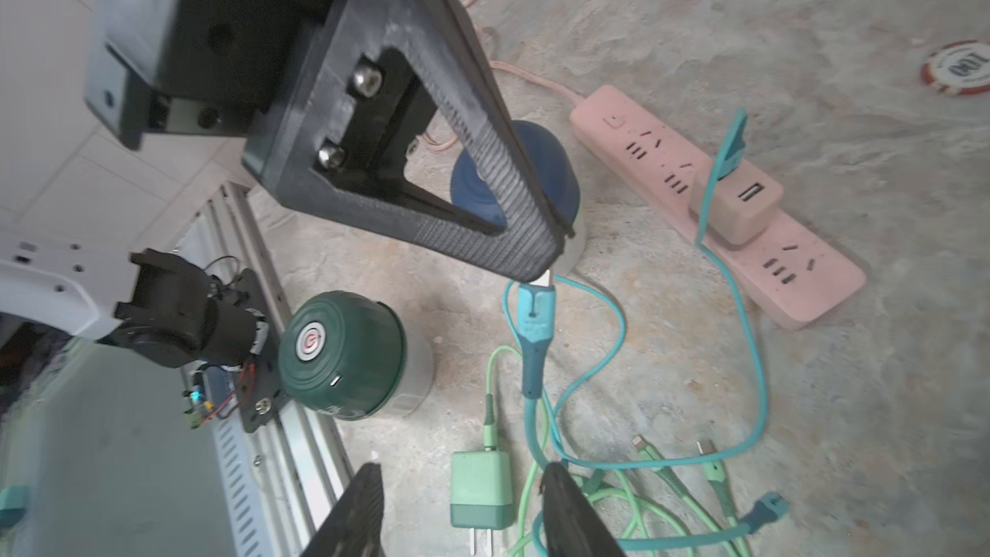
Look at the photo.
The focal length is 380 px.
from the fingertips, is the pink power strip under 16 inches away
yep
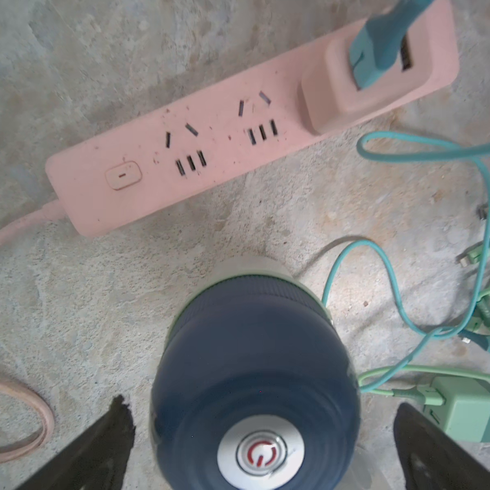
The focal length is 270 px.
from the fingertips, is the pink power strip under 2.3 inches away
nope
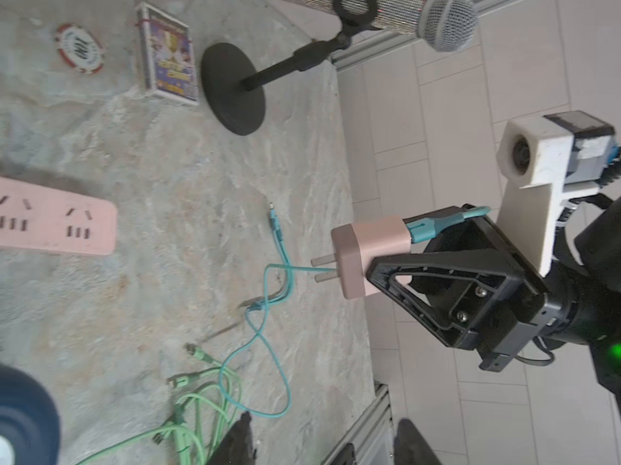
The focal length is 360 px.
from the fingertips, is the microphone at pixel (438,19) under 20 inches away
yep
